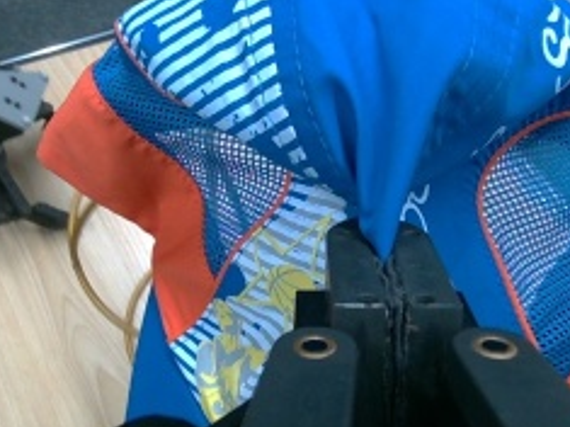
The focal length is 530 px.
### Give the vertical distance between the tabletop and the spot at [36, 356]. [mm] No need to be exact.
It's 0 mm up.

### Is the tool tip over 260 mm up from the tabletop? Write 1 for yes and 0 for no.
1

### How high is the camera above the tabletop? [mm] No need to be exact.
The camera is at 446 mm.

